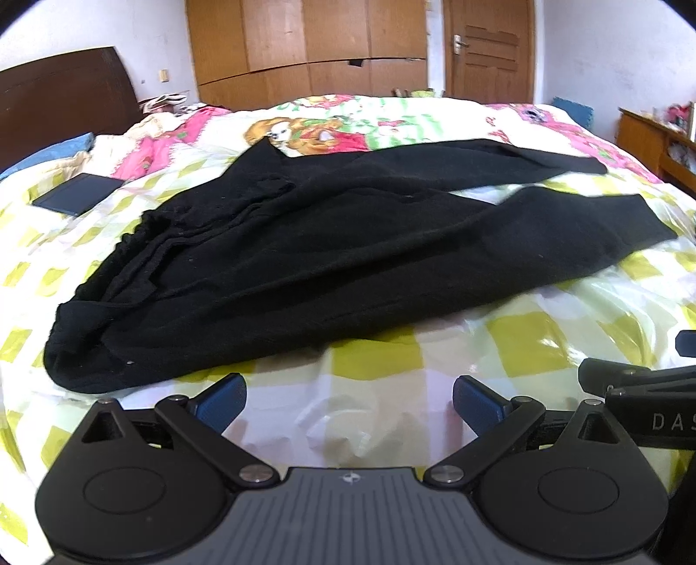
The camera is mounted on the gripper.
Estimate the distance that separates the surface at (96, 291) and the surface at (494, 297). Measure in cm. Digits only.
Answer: 34.7
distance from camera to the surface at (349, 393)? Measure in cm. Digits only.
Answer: 17.8
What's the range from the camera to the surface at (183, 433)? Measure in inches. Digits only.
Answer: 2.7
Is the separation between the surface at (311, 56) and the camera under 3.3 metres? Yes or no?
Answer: Yes.
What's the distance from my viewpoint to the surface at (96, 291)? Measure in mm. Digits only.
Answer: 235
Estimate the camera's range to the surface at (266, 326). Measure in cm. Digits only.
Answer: 21.8
